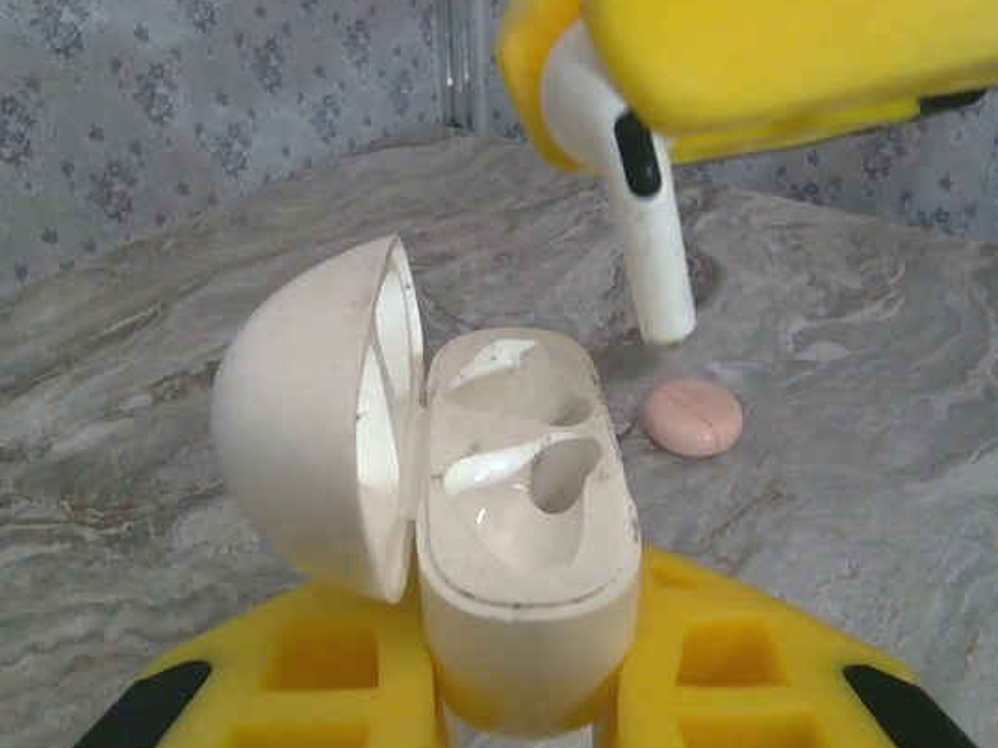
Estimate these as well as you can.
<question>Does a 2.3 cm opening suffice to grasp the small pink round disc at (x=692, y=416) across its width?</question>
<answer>no</answer>
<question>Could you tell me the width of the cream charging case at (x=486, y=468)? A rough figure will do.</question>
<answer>roughly 4 cm</answer>
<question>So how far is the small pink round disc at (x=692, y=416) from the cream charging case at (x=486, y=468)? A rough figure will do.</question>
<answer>About 31 cm apart.</answer>
